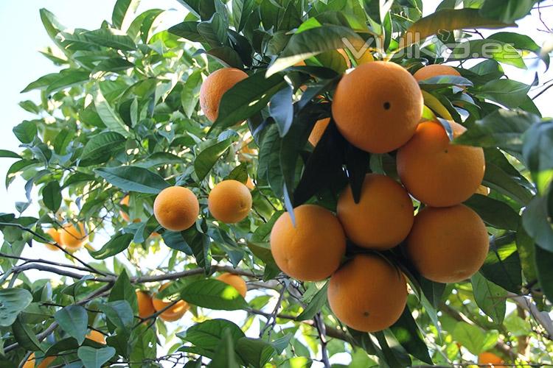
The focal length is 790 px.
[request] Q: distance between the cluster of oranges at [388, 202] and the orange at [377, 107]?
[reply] 8.3cm
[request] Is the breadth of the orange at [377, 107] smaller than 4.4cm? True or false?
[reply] false
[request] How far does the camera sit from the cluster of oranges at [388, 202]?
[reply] 66.8cm
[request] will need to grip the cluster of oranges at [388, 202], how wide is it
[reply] 17.4cm
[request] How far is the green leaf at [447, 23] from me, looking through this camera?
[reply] 72.3cm
